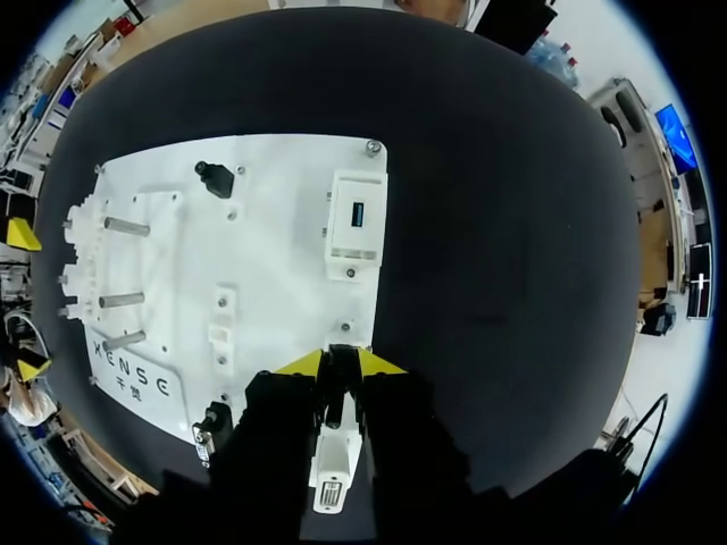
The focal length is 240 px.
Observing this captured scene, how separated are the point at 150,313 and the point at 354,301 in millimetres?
151

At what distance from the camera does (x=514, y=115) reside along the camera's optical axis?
5.72 inches

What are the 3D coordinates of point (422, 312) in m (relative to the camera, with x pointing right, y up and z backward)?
(0.043, -0.029, -0.140)

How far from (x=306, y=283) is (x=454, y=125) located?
0.503 ft

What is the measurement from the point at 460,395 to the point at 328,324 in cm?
10.8

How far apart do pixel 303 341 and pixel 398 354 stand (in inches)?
2.27

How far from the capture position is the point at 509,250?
142 mm

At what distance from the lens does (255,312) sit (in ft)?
0.43

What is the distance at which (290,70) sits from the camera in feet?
0.47

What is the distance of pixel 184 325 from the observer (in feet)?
0.43

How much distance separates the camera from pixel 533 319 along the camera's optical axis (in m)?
0.14

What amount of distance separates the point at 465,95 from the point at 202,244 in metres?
0.23

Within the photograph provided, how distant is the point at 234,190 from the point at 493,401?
239 mm

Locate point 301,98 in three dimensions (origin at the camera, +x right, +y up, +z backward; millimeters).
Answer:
(-36, 123, -143)

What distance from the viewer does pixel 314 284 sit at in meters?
0.13

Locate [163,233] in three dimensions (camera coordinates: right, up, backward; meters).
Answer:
(-0.133, 0.023, -0.131)

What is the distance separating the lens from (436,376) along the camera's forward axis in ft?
0.46

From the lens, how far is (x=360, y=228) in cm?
11.4
